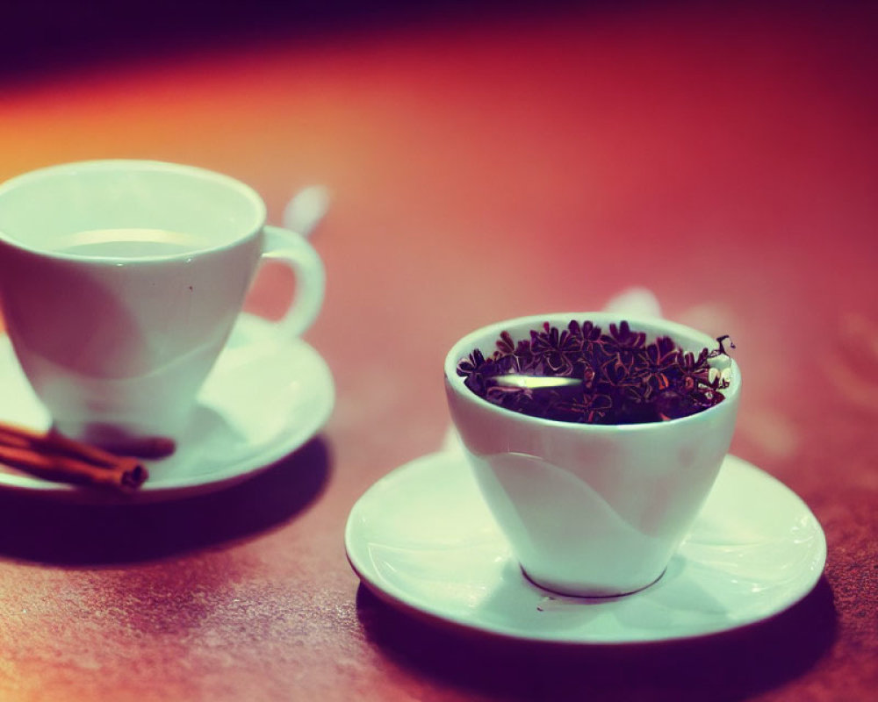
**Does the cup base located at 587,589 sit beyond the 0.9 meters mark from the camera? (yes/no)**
no

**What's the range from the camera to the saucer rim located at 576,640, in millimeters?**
The depth is 484 millimeters.

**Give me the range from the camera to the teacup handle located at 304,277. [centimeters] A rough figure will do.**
I'd say 63 centimeters.

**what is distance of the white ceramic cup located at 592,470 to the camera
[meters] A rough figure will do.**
Roughly 0.49 meters from the viewpoint.

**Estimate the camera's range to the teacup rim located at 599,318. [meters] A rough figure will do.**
It's roughly 0.55 meters from the lens.

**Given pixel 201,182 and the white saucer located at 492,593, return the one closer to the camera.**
The nearer one is the white saucer located at 492,593.

